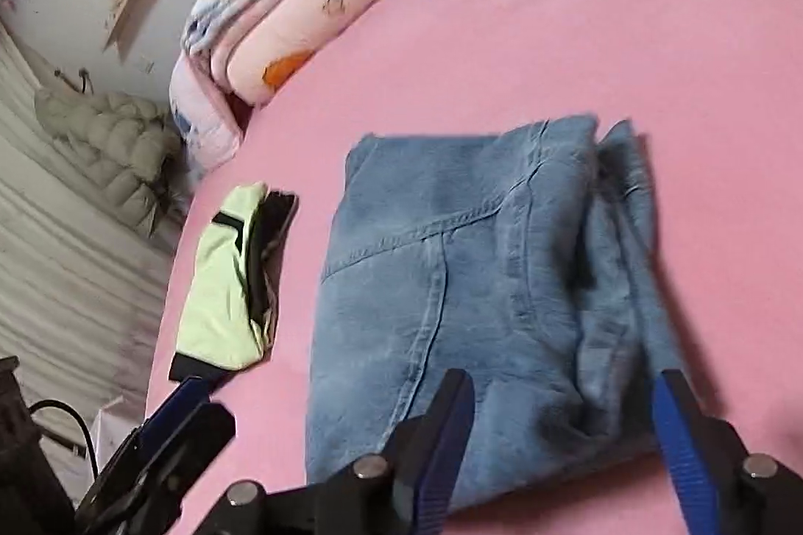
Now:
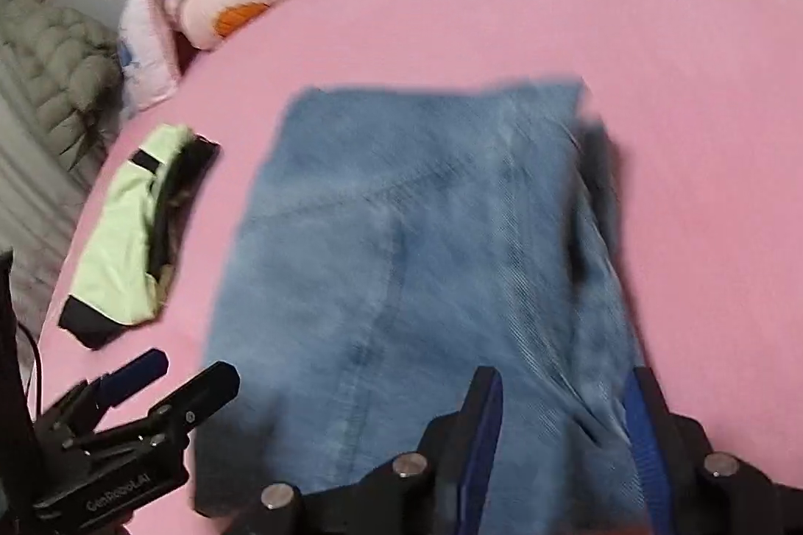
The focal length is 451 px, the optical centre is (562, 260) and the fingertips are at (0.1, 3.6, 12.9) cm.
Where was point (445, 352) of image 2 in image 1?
[482, 363]
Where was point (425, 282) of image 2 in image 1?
[466, 304]
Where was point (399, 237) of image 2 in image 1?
[444, 267]
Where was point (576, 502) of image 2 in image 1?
[598, 468]
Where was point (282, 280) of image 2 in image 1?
[354, 316]
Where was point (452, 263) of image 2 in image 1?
[488, 284]
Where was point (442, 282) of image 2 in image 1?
[480, 302]
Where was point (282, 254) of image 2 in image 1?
[353, 293]
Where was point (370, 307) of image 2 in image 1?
[422, 330]
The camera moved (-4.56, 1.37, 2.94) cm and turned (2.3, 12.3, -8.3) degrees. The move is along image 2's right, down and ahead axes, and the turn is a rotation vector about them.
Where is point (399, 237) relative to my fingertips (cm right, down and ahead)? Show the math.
Match in image 1: (444, 267)
Lens distortion: too large to triangulate
Estimated depth ≈ 23.9 cm
Right of the camera ≈ -9.0 cm
Down from the camera ≈ -1.3 cm
From the fingertips = (right, down, depth) - fingertips = (-9.0, -1.3, 23.9) - (0.1, 3.6, 12.9) = (-9.1, -4.9, 11.0) cm
If I closed now, would that point be between the fingertips? no
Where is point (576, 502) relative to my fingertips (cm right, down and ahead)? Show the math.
Match in image 1: (598, 468)
Lens distortion: significant, but it mostly cancels in the depth
Corrected for the turn = (598, 468) rotated by (-2.3, -12.3, 8.3) degrees = (468, 489)
Disparity in x = 468 - 576 = -108 px
Pixels from centre = 468 - 562 = -94 px
Depth = (focal length · move right - pixels from centre · move ahead) / disparity = (451 · (-4.56) - (-94) · 2.94) / (-108) = (-2056.56 - (-276.36)) / (-108) = -1780.2 / (-108) = 16.5 cm
Right of the camera ≈ 0.6 cm
Down from the camera ≈ 9.9 cm
From the fingertips = (right, down, depth) - fingertips = (0.6, 9.9, 16.5) - (0.1, 3.6, 12.9) = (0.5, 6.3, 3.6) cm
If I closed now, would that point be between the fingertips? no
